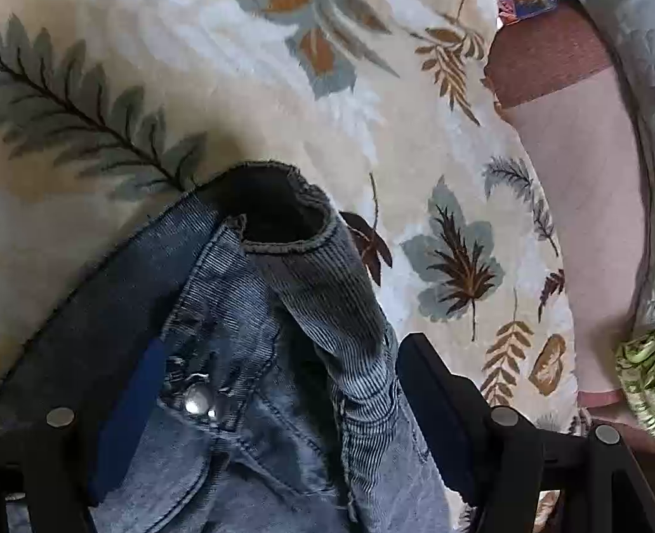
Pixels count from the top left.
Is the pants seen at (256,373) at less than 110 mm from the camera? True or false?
false
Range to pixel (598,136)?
411 mm
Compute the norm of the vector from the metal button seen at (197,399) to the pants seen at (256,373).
35 mm
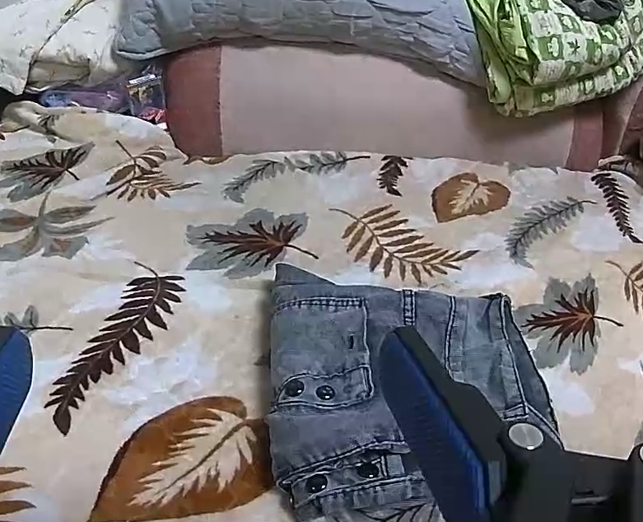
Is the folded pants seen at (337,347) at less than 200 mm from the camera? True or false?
false
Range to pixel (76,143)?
696 mm
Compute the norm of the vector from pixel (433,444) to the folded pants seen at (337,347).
328 mm
